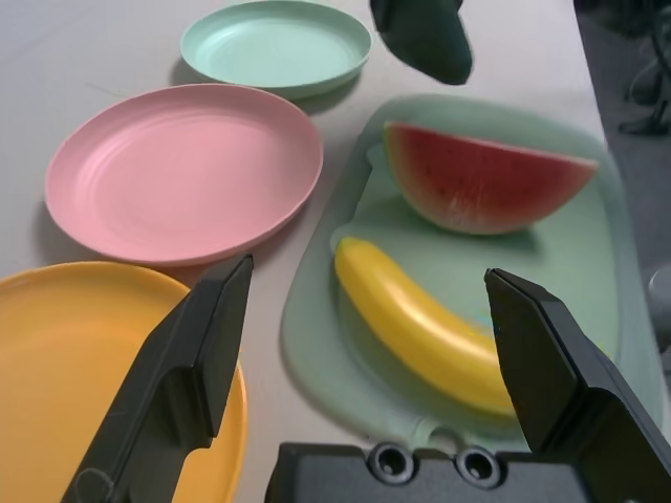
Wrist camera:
If the camera had to dodge the watermelon wedge, which way should it dodge, right or left? left
When a scanner sweeps this picture from top to bottom, does it reach the curved yellow banana later than the watermelon wedge? yes
Scanning the photo bottom row first and moving up, which gets encountered earlier, the watermelon wedge or the curved yellow banana? the curved yellow banana
Is the watermelon wedge neither left of the centre nor in the exact middle of the photo? yes
